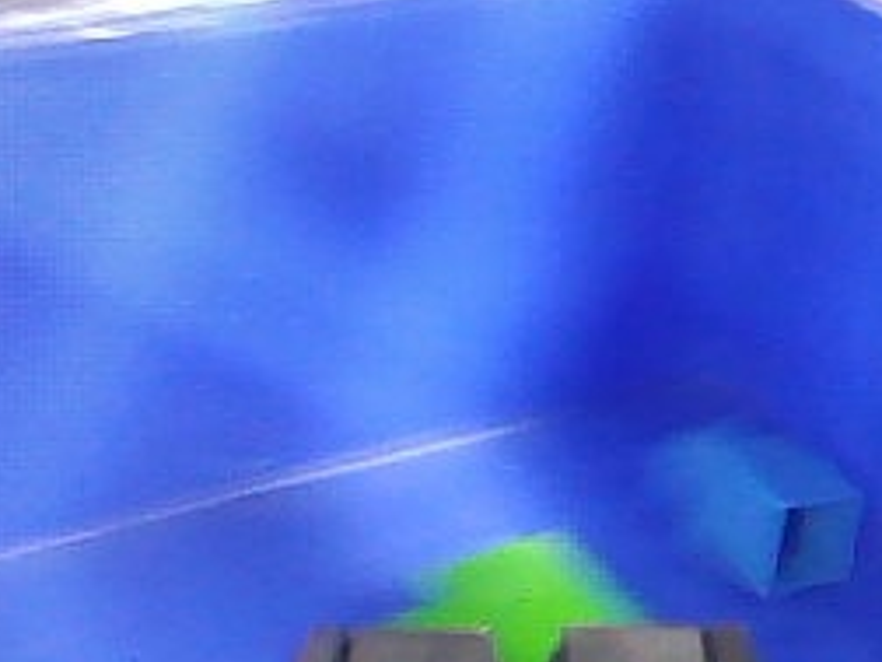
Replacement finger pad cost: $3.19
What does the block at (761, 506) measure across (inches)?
around 1.9 inches

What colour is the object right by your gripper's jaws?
It is bright green.

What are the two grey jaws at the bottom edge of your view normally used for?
Gripping and holding objects

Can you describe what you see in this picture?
A blurry, mostly blue scene shows a green object near my grey gripper jaws, a teal-blue box-like object at the lower right and a thin pale line running across the left side.

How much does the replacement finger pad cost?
$3.19

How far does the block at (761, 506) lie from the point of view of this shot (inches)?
around 20.0 inches

